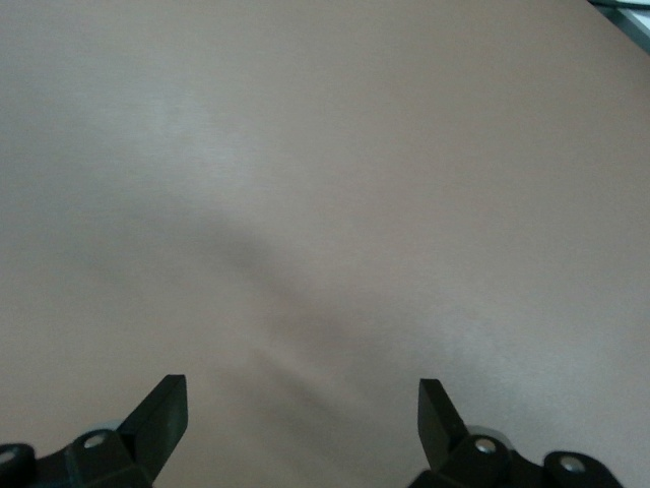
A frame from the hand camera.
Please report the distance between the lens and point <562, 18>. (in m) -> 0.259
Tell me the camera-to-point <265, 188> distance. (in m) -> 0.247
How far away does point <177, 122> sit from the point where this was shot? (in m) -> 0.242
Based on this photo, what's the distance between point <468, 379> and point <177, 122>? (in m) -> 0.250
